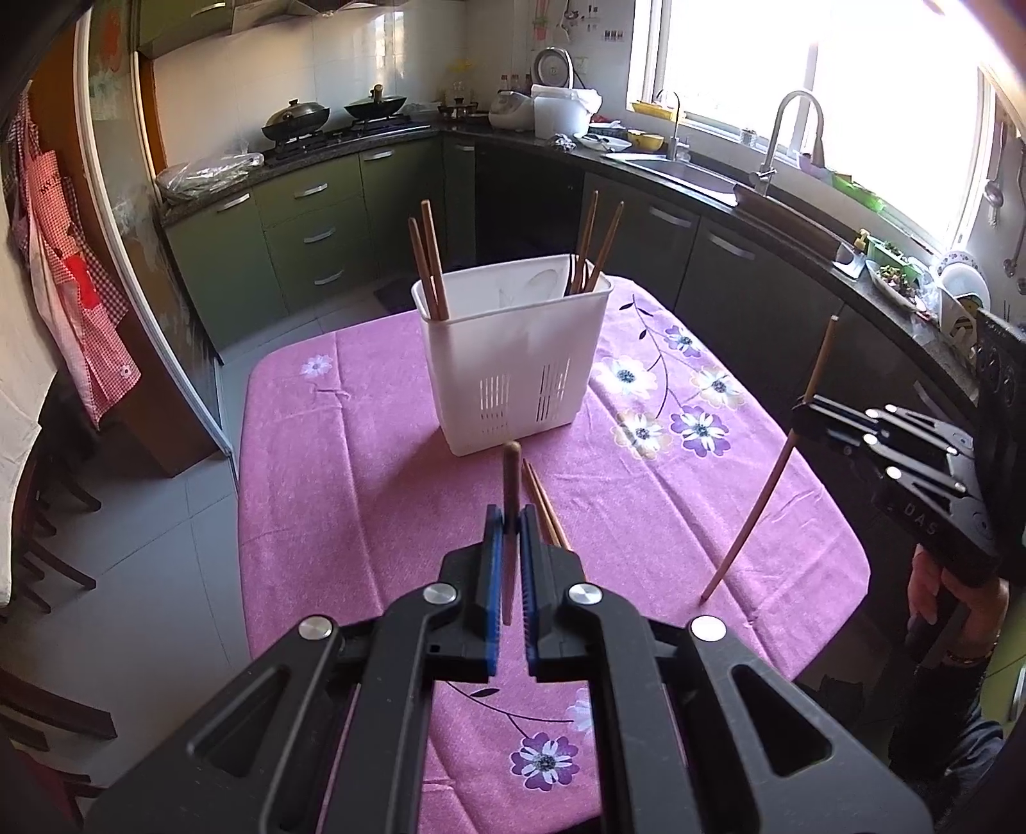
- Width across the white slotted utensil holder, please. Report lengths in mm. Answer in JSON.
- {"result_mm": 137}
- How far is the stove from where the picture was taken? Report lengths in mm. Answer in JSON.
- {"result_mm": 1359}
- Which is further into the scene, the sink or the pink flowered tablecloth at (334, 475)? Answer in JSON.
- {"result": "sink"}
